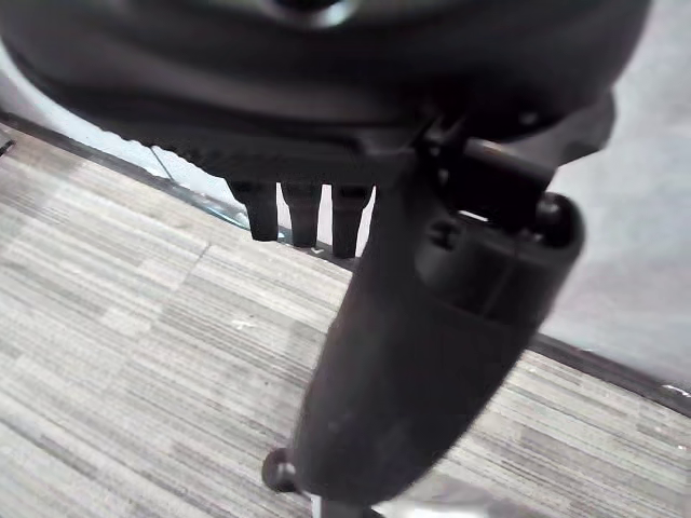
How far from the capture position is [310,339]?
635 mm

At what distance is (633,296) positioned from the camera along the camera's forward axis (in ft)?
1.372

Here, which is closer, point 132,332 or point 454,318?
point 454,318

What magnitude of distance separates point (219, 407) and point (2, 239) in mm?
628

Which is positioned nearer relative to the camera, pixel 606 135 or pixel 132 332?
pixel 606 135

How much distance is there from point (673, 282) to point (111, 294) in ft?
2.956

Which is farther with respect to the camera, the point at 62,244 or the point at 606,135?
the point at 62,244

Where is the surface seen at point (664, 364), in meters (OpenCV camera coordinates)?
(0.515, 0.154, 0.524)

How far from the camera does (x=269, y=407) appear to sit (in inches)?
22.94

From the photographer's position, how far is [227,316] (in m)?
0.650

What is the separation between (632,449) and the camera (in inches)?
22.74

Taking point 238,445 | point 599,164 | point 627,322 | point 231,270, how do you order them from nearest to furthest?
point 599,164, point 627,322, point 238,445, point 231,270

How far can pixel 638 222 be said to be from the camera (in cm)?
32.4

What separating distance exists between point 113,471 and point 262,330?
0.323 meters

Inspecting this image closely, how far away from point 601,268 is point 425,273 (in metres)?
0.446

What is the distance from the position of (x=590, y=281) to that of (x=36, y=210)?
3.564ft

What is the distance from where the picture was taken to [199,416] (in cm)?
57.3

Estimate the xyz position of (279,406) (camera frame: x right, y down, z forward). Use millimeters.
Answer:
(-122, 246, 584)

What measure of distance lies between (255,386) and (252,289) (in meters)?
0.193

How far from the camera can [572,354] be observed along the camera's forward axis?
0.603 m

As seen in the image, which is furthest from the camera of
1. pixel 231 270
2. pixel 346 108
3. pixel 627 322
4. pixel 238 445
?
pixel 231 270

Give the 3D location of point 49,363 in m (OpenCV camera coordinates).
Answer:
(-0.553, 0.174, 0.600)

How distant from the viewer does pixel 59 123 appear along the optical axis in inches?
30.15
